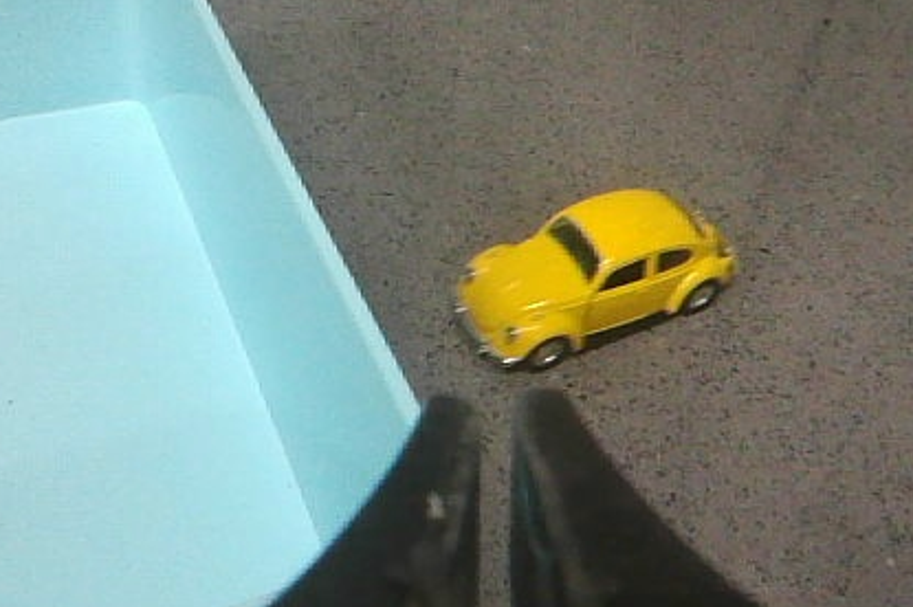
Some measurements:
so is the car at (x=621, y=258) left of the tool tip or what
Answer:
no
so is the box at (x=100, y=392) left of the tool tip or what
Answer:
yes
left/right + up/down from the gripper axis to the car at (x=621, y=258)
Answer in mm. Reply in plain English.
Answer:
The alignment correction needed for the car at (x=621, y=258) in the gripper's frame is 49 mm to the right and 77 mm down.
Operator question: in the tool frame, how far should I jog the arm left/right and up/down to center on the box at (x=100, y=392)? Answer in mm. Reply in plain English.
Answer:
The sideways and vertical offset from the gripper's axis to the box at (x=100, y=392) is 127 mm to the left and 110 mm down.
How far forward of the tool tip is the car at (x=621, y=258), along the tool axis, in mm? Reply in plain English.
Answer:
Along the tool axis, the car at (x=621, y=258) sits beyond the tool tip by 255 mm.
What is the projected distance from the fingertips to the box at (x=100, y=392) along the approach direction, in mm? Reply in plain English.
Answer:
The fingertips would come level with the box at (x=100, y=392) after a forward move of 223 mm.
